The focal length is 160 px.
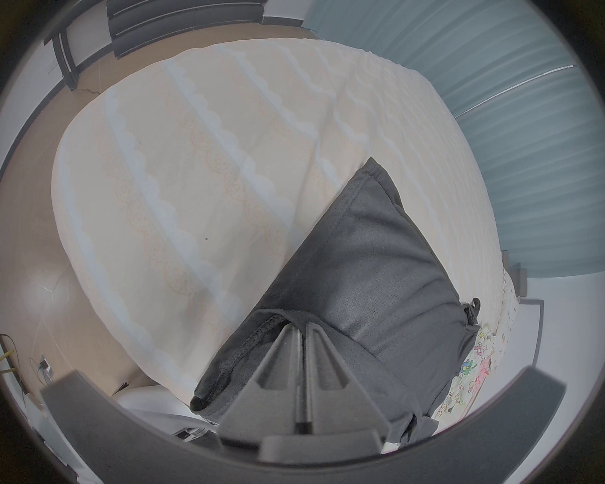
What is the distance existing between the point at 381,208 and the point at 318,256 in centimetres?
9.3

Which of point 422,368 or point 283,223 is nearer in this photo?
point 283,223

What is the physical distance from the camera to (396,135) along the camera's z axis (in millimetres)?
227

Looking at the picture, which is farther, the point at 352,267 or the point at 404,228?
the point at 404,228

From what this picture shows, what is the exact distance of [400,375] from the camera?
16.6 cm

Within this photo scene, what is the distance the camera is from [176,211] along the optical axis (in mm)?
104

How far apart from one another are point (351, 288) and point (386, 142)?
0.223 m

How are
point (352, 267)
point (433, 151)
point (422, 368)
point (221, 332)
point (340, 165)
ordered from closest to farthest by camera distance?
point (221, 332) → point (352, 267) → point (340, 165) → point (422, 368) → point (433, 151)

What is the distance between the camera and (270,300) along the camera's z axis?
0.385 feet

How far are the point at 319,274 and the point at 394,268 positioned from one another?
0.095 meters

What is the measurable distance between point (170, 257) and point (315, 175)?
0.463 feet

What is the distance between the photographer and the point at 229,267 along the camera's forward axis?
11.5 centimetres

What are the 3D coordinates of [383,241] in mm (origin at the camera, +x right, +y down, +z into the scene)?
(86, -1, 162)

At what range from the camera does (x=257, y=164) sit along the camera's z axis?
0.430 feet

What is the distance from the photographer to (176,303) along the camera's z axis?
9.7 centimetres

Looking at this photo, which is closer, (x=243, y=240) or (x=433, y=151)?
(x=243, y=240)

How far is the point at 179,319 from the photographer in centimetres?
9.7

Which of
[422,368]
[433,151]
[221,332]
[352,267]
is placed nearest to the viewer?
[221,332]

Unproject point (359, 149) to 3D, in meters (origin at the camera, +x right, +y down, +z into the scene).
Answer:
(0.071, -0.114, 0.180)

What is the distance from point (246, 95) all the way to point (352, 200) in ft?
0.520

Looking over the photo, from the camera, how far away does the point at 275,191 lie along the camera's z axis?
13.3cm

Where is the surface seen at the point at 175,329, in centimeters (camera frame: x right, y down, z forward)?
(-9.4, 6.5, 9.4)
